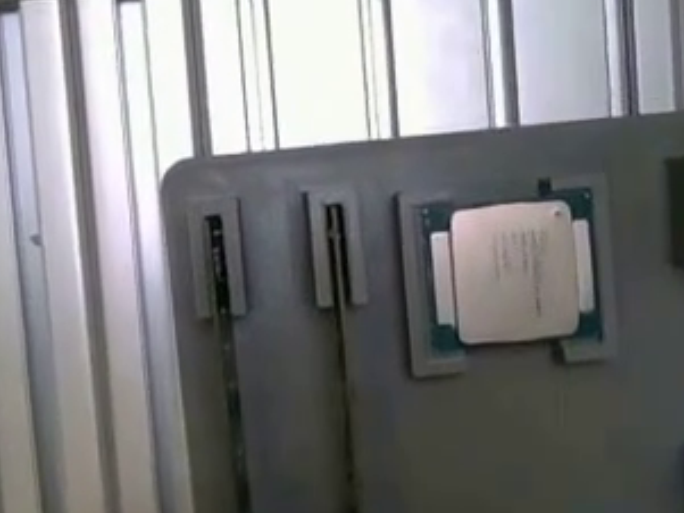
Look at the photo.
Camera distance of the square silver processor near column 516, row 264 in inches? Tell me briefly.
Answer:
It's 10.8 inches away.
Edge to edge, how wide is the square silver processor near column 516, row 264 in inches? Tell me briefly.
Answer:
Best guess: 1.5 inches.
